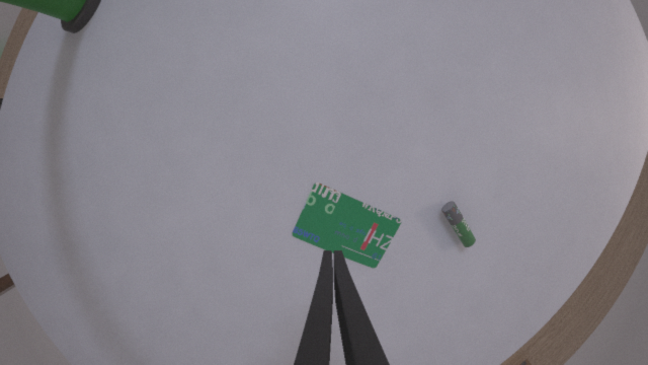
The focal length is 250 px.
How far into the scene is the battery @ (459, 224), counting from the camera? 0.20 meters
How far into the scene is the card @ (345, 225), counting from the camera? 0.21 meters
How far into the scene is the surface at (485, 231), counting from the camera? 0.22 meters
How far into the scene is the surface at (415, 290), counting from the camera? 0.23 meters
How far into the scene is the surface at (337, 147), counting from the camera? 0.20 meters
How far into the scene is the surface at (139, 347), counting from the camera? 0.25 meters
